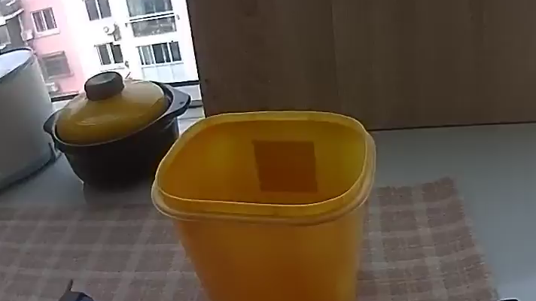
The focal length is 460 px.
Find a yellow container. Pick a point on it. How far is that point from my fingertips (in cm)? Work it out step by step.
Where the fingertips would meet: at (291, 289), depth ~ 12.9 cm
Yellow container: at (297, 223), depth ~ 26.6 cm
Ahead = object depth - fingertip depth = 26.6 - 12.9 = 13.7 cm
Right of the fingertips ~ 0.5 cm
Down from the fingertips ~ -0.1 cm
Total distance = sqrt(ahead**2 + right**2 + down**2) = sqrt(13.7**2 + 0.5**2 + (-0.1)**2) = 13.7 cm
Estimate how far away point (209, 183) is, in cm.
37.5
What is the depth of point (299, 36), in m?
0.546
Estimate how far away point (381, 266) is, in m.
0.404
